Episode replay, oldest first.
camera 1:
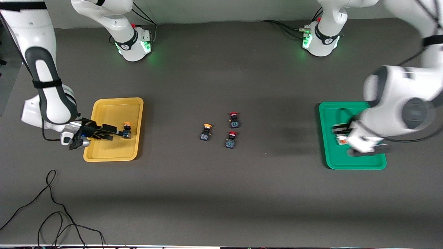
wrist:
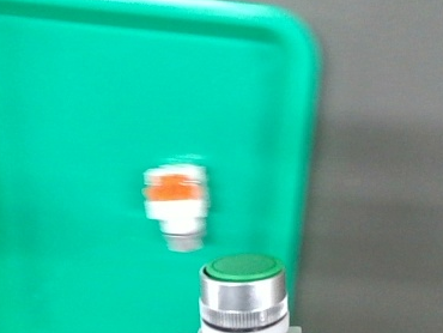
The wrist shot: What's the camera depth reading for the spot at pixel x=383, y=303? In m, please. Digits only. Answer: 0.379
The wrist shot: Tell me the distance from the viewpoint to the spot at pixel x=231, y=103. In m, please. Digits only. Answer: 0.347
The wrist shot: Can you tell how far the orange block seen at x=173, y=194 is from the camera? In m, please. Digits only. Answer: 0.344
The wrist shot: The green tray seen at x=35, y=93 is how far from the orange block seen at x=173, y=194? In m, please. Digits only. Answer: 0.128
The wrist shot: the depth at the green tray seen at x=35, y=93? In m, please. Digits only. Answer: 0.366
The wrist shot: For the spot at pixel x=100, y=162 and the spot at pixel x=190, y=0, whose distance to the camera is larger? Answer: spot at pixel x=100, y=162
